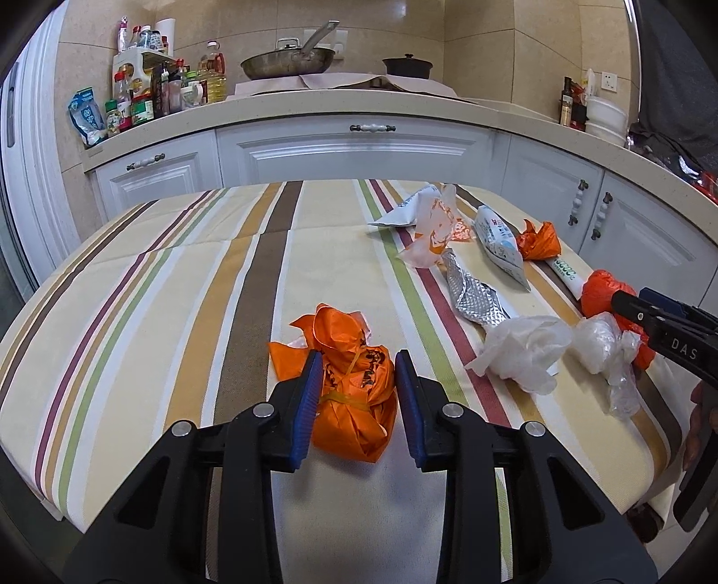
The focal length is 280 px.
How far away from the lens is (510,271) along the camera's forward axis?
0.738ft

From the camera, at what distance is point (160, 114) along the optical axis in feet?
1.623

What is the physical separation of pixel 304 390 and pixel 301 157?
26.31 inches

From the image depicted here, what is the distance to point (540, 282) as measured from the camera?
0.228 meters

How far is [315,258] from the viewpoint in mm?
249

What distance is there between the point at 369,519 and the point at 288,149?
714 mm

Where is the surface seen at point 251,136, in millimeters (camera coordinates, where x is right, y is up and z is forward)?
(-264, 374, 563)

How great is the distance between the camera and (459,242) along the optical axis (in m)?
0.281

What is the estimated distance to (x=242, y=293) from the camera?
0.207 meters

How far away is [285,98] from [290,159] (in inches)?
6.33

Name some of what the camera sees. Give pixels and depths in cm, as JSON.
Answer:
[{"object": "printed pouch", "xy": [500, 247], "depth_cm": 22.2}, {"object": "striped desk", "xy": [148, 287], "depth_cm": 21.1}, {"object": "knotted orange bag", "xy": [354, 395], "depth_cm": 10.3}, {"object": "foil wrapper", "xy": [475, 294], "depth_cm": 18.8}]

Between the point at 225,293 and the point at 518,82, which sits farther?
the point at 518,82

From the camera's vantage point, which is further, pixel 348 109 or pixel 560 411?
pixel 348 109

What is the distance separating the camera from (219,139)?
0.541m

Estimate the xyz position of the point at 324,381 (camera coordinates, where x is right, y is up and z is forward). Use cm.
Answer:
(-1.5, -3.8, 11.1)

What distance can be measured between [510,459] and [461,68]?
1372 mm

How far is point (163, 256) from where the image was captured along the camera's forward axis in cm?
25.3

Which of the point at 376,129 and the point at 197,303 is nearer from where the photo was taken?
the point at 197,303
